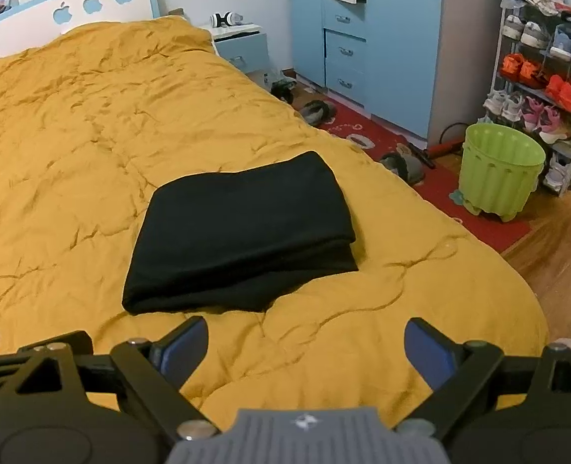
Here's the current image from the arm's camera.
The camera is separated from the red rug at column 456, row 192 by 137.5 centimetres.
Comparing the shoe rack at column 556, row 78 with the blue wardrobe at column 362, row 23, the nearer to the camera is the shoe rack.
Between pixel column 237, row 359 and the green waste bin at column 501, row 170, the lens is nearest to pixel column 237, row 359.
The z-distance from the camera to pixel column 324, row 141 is 62.0 centimetres.
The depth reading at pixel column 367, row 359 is 26.9 centimetres.
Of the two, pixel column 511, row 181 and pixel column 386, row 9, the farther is pixel column 386, row 9.
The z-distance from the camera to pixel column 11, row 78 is 112.0 centimetres.
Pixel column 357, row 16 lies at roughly 150.7 centimetres from the camera.
